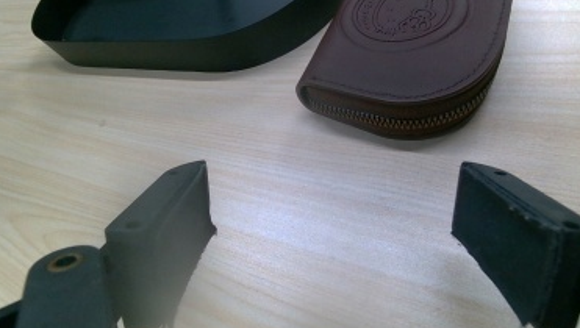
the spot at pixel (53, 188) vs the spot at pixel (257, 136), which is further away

the spot at pixel (53, 188)

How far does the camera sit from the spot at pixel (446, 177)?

5.6 inches

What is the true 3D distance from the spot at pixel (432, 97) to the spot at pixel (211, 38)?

5.3 inches

